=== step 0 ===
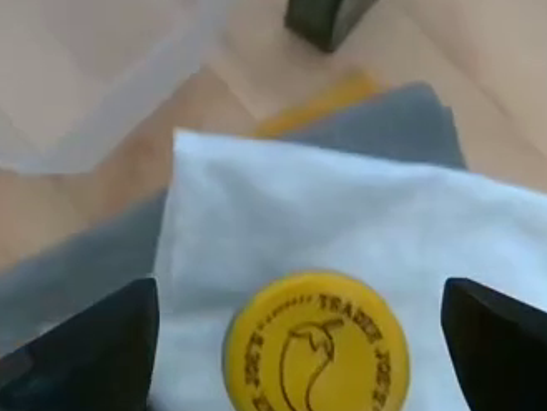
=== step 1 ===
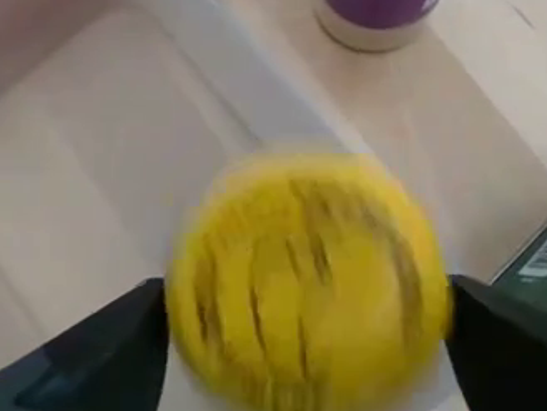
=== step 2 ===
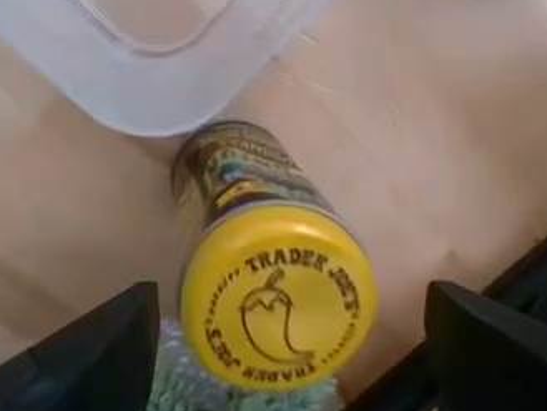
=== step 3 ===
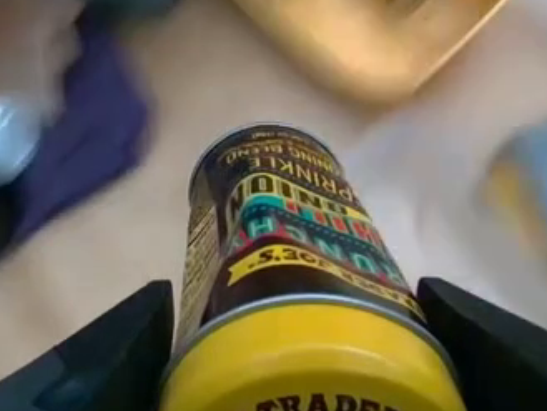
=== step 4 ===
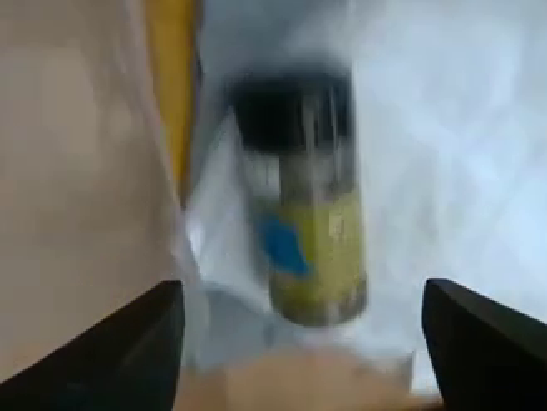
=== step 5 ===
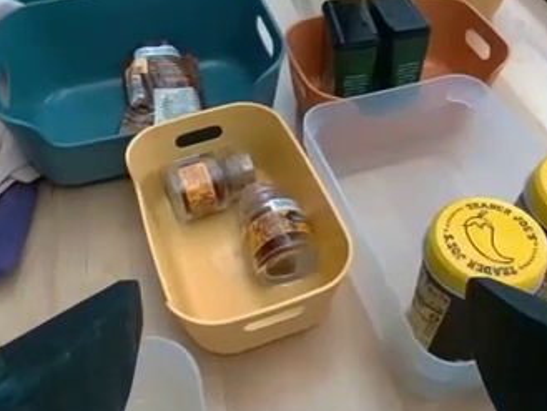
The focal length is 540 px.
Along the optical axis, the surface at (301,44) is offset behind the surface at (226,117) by 7.2 cm.
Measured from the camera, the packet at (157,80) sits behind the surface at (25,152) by 7.1 cm.
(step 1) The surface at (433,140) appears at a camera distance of 21.0 cm.
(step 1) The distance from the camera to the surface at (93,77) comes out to 21.5 cm.
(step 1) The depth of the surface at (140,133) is 21.2 cm.
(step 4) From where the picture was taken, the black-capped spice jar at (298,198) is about 20.4 cm away.
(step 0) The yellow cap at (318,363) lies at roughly 12.9 cm from the camera.
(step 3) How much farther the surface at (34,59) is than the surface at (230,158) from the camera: 20.4 cm.
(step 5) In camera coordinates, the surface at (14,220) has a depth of 36.9 cm.
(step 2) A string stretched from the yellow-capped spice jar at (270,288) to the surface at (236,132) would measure 9.3 cm.
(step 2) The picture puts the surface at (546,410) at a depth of 7.7 cm.
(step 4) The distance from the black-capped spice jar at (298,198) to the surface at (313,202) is 0.6 cm.
